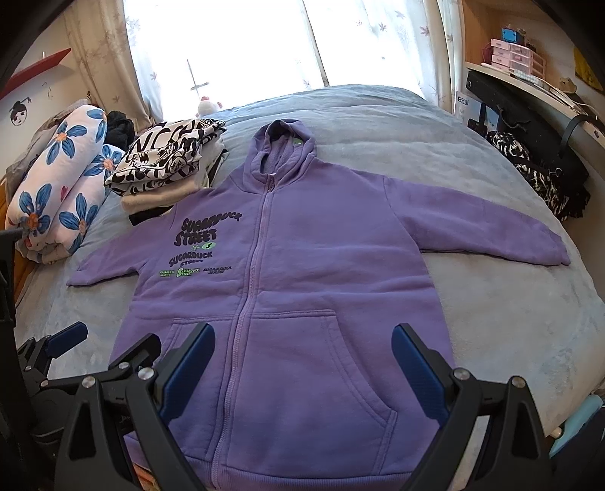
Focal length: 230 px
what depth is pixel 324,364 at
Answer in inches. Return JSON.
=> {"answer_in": 9.3}
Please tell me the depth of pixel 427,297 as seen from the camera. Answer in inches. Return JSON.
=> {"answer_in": 10.6}
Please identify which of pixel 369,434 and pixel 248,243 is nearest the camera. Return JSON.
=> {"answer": "pixel 369,434"}
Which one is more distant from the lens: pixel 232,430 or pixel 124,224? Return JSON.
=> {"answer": "pixel 124,224"}
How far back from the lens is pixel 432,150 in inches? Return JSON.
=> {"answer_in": 20.6}
